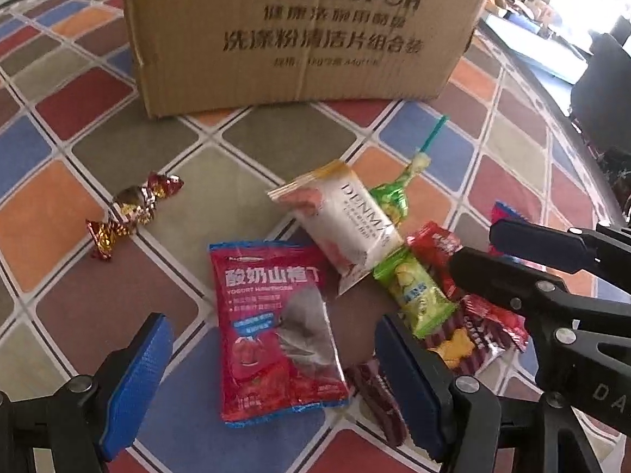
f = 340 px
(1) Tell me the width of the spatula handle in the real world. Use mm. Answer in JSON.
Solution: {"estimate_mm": null}
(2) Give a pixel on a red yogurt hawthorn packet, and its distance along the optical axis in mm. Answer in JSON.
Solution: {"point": [278, 329], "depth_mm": 132}
